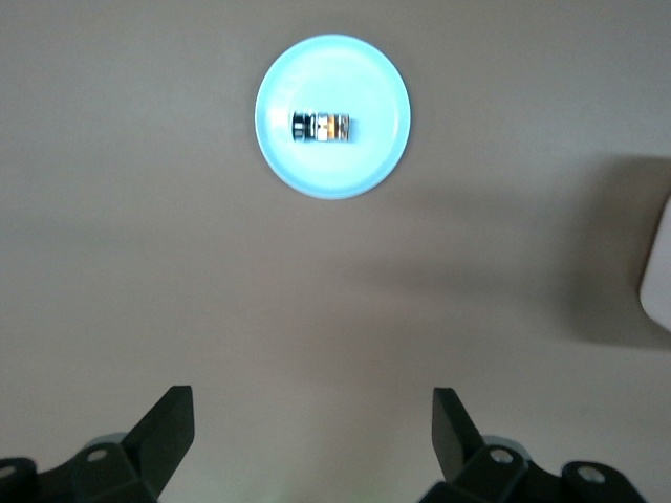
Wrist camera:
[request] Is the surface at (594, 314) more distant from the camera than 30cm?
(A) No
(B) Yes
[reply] (B)
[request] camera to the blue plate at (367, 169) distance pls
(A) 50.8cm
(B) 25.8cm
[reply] (A)
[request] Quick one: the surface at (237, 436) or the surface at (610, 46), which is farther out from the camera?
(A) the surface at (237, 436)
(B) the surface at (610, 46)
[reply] (A)
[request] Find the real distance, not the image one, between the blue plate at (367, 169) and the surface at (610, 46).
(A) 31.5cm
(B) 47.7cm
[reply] (A)
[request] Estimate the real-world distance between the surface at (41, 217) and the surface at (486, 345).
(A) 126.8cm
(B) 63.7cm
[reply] (B)
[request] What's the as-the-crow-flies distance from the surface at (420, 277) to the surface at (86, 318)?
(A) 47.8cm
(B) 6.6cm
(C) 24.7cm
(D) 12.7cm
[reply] (A)
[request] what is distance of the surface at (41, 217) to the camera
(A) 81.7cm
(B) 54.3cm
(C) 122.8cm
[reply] (B)
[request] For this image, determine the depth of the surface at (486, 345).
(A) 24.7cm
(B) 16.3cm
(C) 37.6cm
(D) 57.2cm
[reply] (D)
